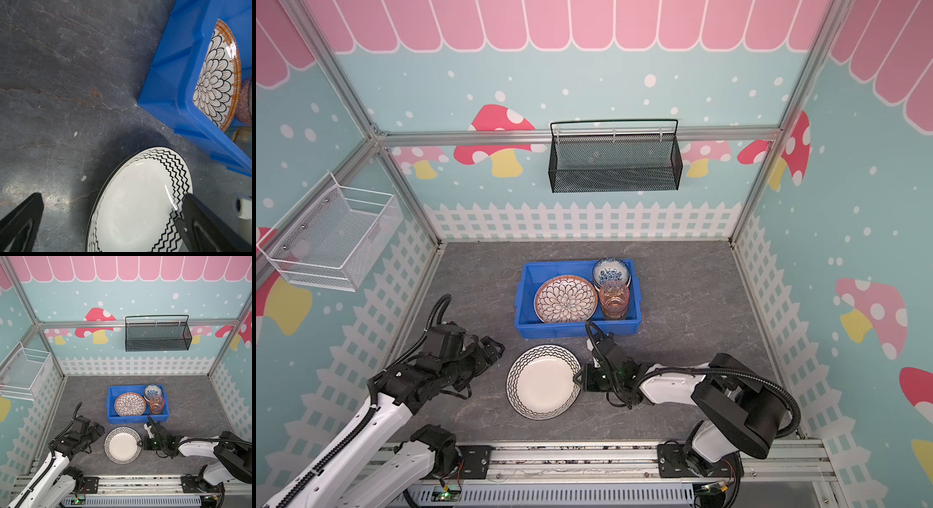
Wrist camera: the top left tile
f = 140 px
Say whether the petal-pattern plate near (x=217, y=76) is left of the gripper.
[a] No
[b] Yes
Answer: [a]
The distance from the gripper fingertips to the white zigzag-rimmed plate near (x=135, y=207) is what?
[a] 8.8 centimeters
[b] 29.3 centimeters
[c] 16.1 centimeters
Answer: [c]
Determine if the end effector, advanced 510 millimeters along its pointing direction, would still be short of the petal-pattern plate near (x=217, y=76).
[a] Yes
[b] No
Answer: [b]
